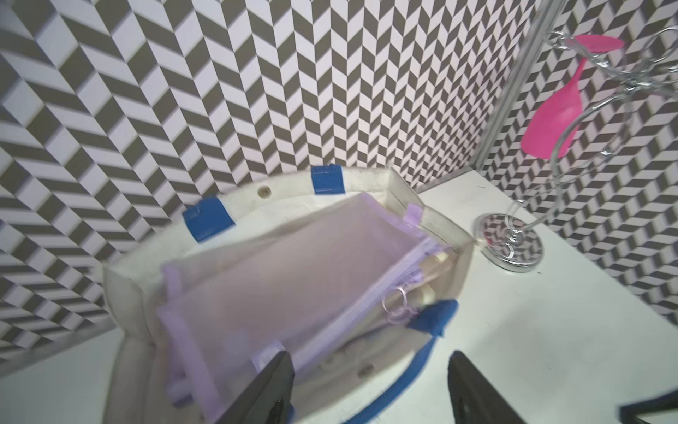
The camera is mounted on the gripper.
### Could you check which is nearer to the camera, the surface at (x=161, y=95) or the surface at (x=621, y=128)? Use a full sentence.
Looking at the surface at (x=161, y=95) and the surface at (x=621, y=128), what sits nearer the lens is the surface at (x=161, y=95).

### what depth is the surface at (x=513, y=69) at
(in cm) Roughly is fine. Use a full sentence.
The camera sees the surface at (x=513, y=69) at a depth of 56 cm.

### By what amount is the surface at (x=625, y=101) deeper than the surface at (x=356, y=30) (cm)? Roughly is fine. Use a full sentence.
The depth of the surface at (x=625, y=101) minus the depth of the surface at (x=356, y=30) comes out to 11 cm.

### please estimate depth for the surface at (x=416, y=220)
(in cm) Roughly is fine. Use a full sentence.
In this image, the depth of the surface at (x=416, y=220) is roughly 28 cm.

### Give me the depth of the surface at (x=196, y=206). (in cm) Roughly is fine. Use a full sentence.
The camera sees the surface at (x=196, y=206) at a depth of 26 cm.

